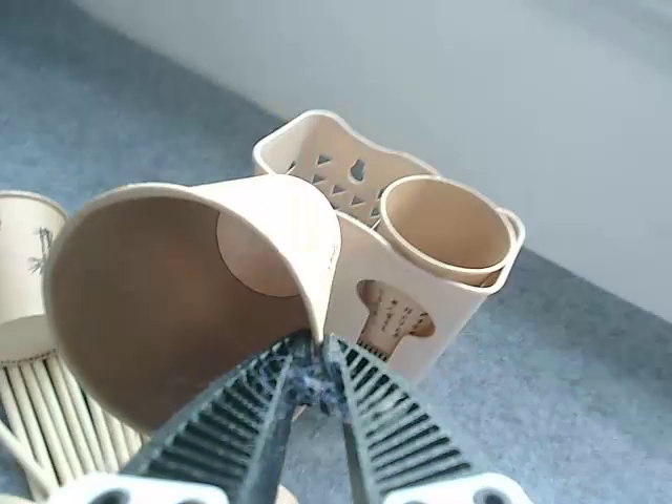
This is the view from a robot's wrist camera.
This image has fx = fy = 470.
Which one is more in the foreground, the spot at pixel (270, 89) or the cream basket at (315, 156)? Comparing the spot at pixel (270, 89) and the cream basket at (315, 156), the smaller distance from the camera belongs to the cream basket at (315, 156).
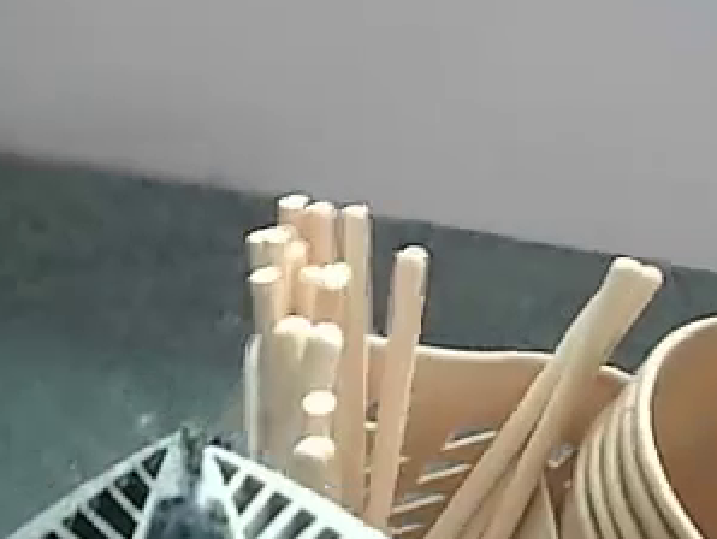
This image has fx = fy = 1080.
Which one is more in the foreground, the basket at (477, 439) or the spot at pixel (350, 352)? Comparing the basket at (477, 439) and the spot at pixel (350, 352), the smaller distance from the camera belongs to the spot at pixel (350, 352).
